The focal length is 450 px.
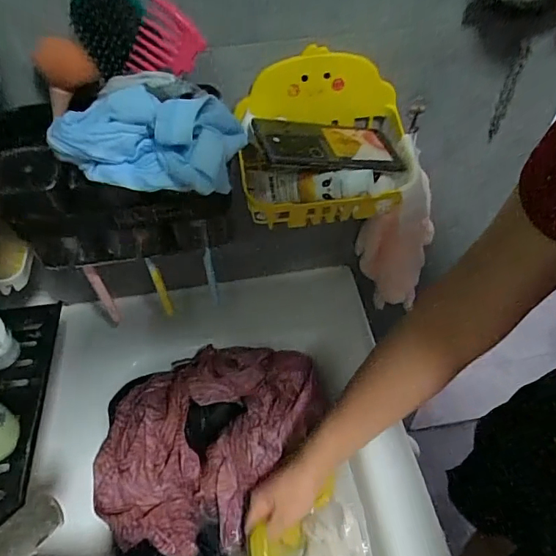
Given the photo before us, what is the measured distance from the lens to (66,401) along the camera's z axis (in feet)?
1.993

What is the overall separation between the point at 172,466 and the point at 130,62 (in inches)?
17.57

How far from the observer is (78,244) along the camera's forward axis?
0.476 meters

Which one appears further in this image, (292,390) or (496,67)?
(292,390)

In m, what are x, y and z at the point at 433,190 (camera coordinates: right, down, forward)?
(0.224, -0.126, 0.651)

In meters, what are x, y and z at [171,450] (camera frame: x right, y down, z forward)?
(-0.130, 0.210, 0.552)

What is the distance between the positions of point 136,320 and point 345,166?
0.386 metres

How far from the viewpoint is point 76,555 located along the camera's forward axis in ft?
1.666

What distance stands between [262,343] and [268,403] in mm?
97

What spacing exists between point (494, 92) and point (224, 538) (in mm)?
626

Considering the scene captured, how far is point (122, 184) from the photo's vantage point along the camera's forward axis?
39.2 centimetres

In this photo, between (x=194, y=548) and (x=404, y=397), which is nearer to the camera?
(x=404, y=397)

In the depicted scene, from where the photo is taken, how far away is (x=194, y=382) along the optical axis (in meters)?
0.599

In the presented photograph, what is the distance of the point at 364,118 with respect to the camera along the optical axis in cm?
54.5

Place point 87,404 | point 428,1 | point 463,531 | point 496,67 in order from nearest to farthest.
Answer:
point 428,1 → point 496,67 → point 87,404 → point 463,531

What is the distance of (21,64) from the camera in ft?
1.401

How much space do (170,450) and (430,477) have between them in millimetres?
425

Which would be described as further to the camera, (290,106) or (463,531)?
(463,531)

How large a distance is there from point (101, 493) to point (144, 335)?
0.705ft

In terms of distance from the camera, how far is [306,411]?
59.6 cm

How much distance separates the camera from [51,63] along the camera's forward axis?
1.404ft

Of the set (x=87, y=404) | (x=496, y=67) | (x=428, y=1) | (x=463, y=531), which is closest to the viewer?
(x=428, y=1)

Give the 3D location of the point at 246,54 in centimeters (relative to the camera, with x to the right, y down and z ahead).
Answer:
(-3.2, -22.4, 45.4)
